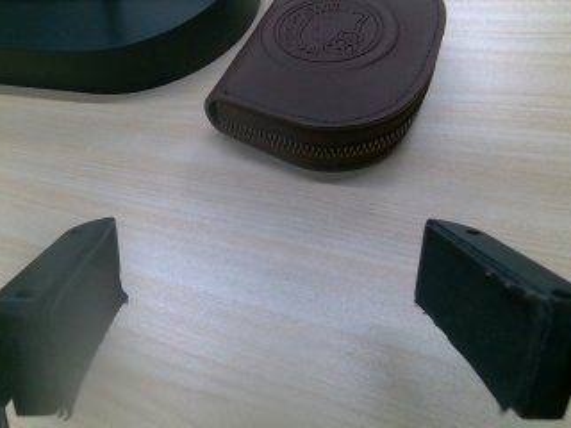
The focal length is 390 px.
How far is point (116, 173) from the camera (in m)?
0.190
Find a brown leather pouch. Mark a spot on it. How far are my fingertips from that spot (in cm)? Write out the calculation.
Where the fingertips would meet: at (263, 236), depth ~ 11.2 cm
Brown leather pouch: at (316, 95), depth ~ 15.5 cm
Forward = object depth - fingertip depth = 15.5 - 11.2 = 4.3 cm
Right of the fingertips ~ 2.5 cm
Down from the fingertips ~ -5.4 cm
Distance = sqrt(forward**2 + right**2 + down**2) = sqrt(4.3**2 + 2.5**2 + (-5.4)**2) = 7.3 cm
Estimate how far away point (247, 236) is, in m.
0.160
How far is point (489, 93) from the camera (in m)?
0.173
